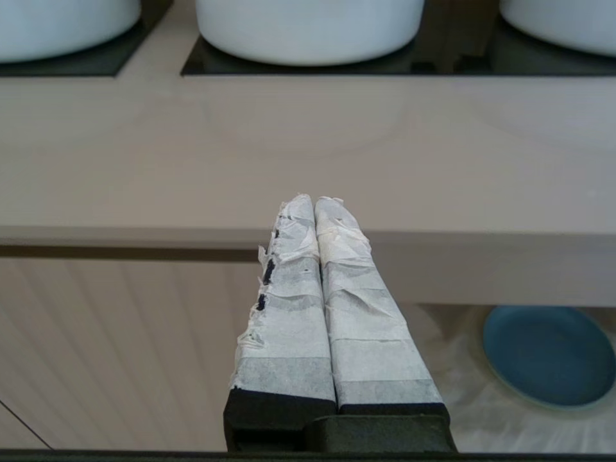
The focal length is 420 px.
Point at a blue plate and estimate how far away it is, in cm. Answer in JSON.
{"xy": [547, 347], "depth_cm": 65.5}
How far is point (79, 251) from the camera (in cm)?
30.2
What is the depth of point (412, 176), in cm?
33.8
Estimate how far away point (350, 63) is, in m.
0.488
